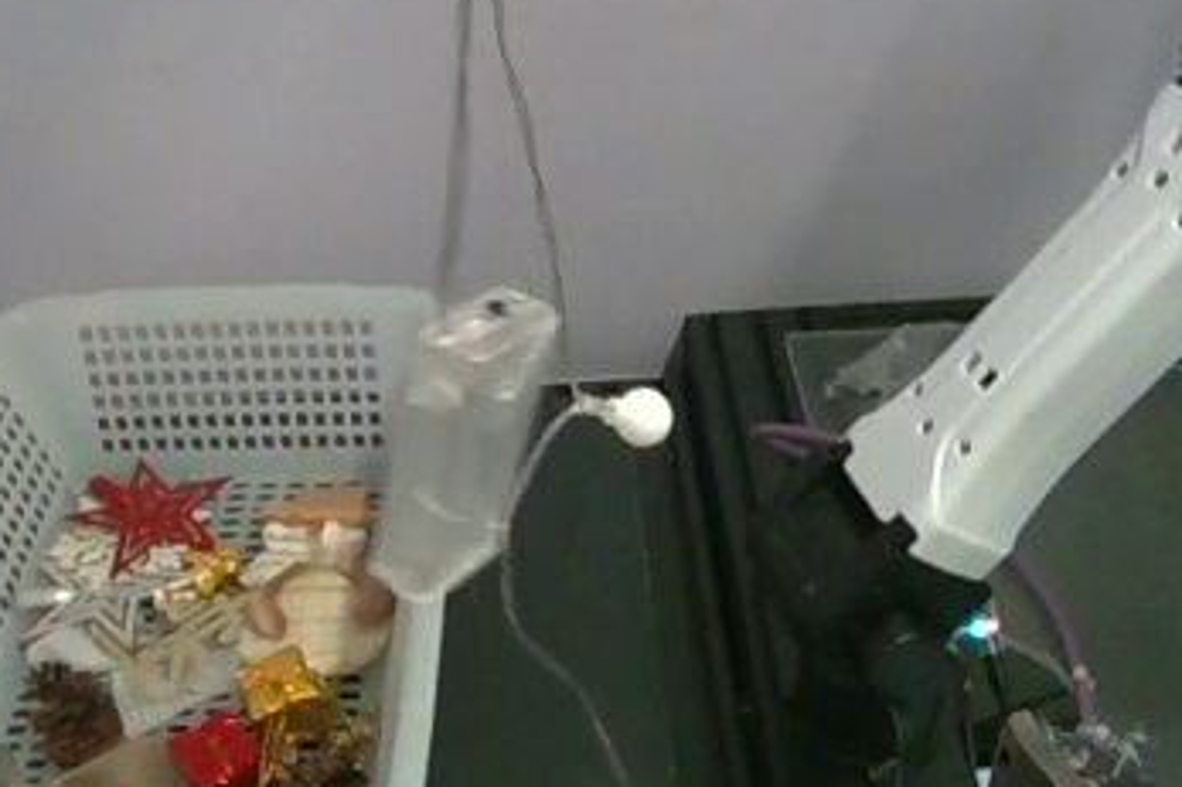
Prompt: The pinecone seen at x=73, y=703 — depth in inches? Just the number.
Response: 23.8

Prompt: At what distance from the camera does the white basket seen at x=263, y=383 appear in inches? Just the number.
Response: 29.4

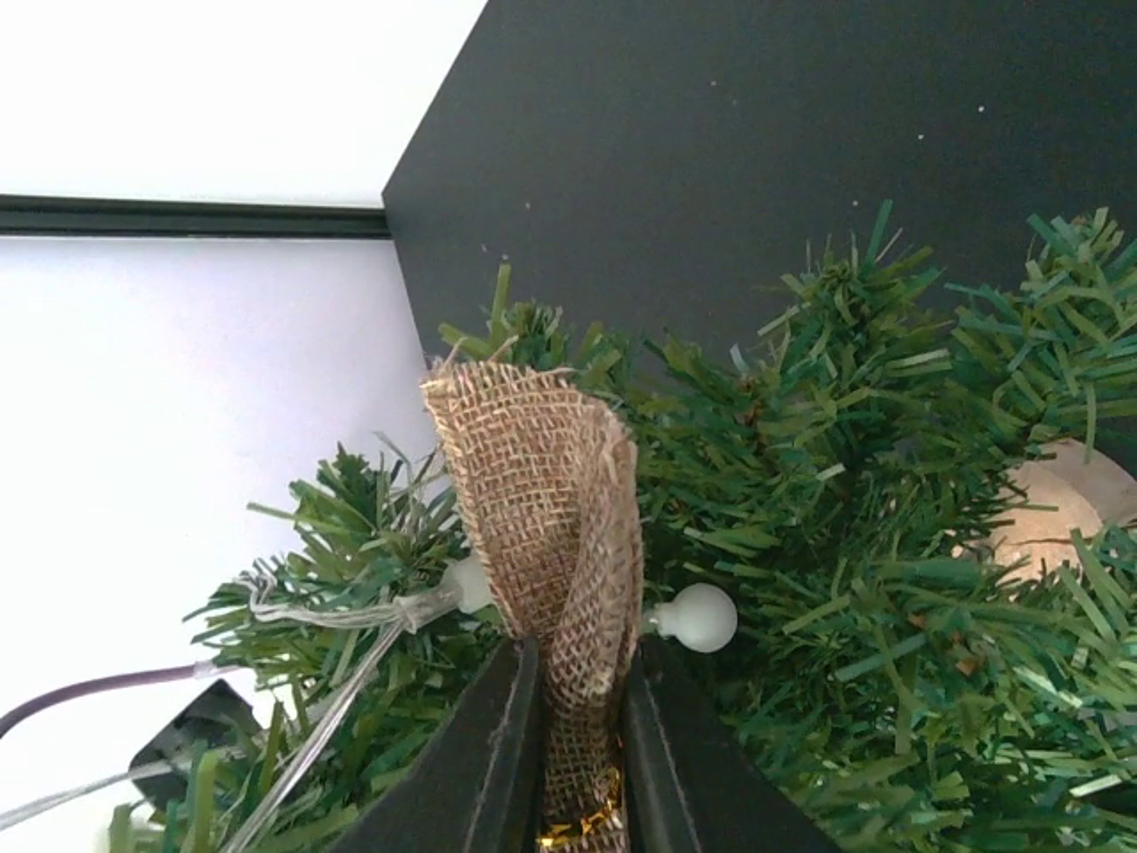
Prompt: The burlap ribbon seen at x=539, y=454 — depth in inches? Just the number.
Response: 4.2

Prompt: At what distance from the camera does the round white bulb seen at x=700, y=617 appear in inches? Just the number.
Response: 6.2

